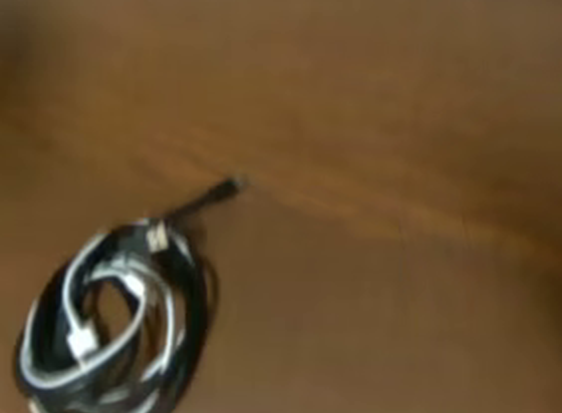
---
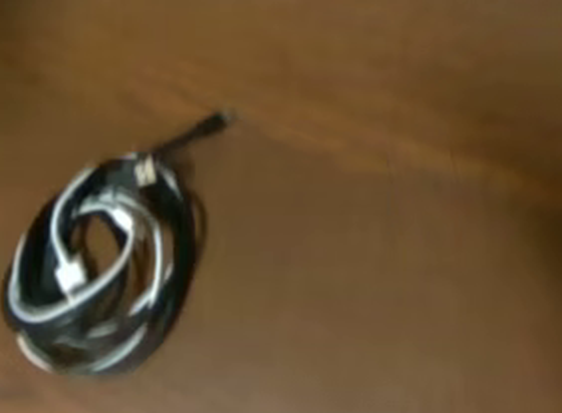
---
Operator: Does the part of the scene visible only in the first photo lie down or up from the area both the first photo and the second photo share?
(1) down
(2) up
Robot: (2) up
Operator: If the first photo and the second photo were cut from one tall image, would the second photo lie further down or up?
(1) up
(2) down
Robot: (2) down
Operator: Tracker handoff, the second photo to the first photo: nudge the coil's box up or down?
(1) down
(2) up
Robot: (1) down
